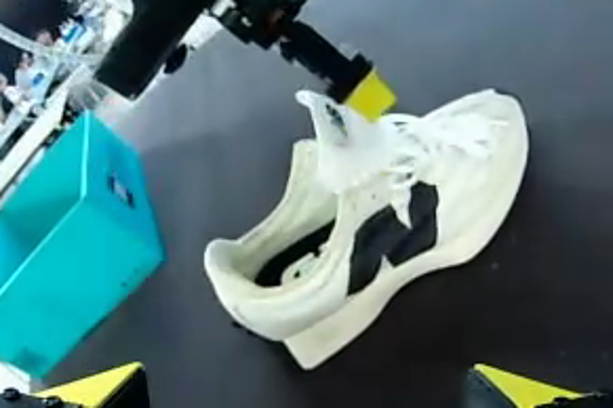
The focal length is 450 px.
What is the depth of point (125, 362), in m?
0.472
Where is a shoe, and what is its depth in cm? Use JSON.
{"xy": [394, 198], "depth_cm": 30.6}
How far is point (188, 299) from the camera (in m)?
0.482
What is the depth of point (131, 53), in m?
0.197
